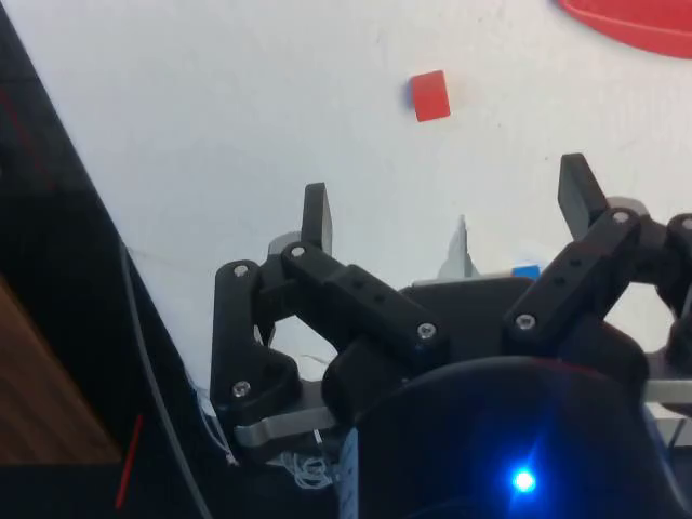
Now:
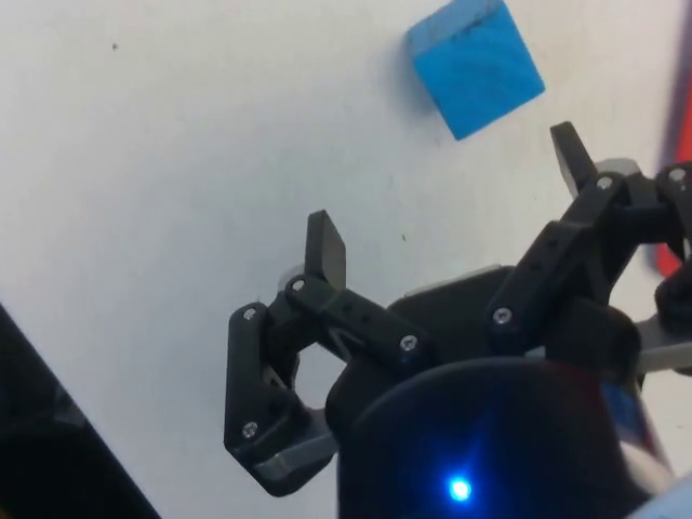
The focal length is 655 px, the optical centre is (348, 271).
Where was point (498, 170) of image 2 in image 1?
out of view
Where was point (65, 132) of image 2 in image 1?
out of view
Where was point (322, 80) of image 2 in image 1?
out of view
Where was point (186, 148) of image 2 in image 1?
out of view
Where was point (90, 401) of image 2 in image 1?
[52, 67]
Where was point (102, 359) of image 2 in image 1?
[69, 21]
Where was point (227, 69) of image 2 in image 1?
out of view
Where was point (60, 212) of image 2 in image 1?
out of view
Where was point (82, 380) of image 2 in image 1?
[48, 42]
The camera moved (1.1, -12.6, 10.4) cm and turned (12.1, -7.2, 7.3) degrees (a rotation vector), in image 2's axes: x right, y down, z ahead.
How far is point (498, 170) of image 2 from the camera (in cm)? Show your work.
Match in image 1: out of view, so can't triangulate
Depth by eye ~ 39.9 cm
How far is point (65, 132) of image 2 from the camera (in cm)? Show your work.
Match in image 1: out of view, so can't triangulate
Depth by eye ~ 39.9 cm
